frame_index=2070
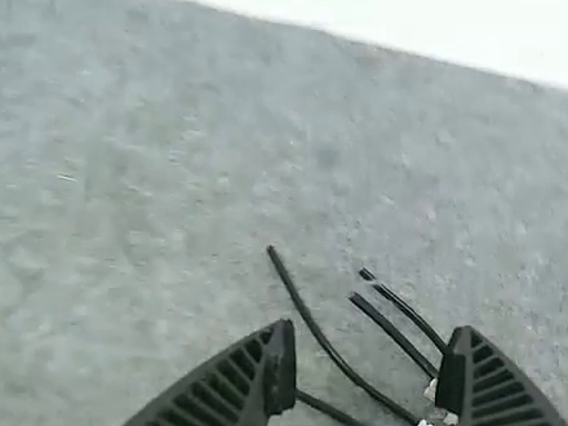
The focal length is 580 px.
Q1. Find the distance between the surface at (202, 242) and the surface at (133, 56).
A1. 15.1 centimeters

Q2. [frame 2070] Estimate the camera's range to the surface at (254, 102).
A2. 40.1 centimeters

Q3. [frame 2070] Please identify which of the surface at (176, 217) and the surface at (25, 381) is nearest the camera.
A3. the surface at (25, 381)

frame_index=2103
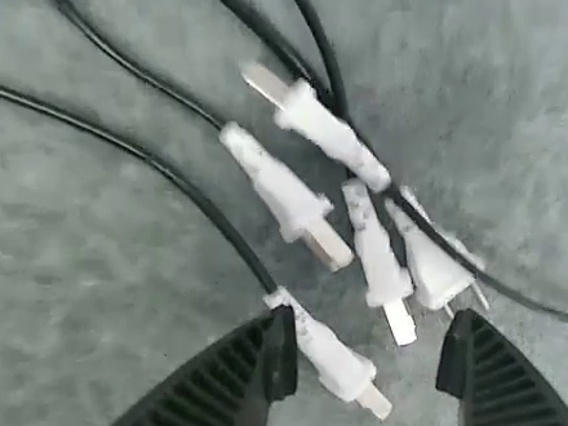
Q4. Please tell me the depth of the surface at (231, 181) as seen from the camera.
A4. 18.7 centimeters

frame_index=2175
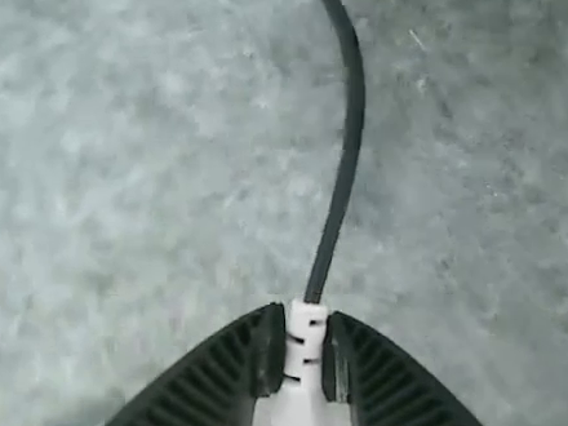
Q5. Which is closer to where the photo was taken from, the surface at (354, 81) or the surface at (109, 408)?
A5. the surface at (354, 81)

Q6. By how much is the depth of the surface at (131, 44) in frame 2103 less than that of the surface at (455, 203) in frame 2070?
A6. 20.4 centimeters

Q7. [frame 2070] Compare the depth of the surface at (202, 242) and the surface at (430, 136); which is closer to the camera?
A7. the surface at (202, 242)

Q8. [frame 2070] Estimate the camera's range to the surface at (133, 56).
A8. 40.0 centimeters

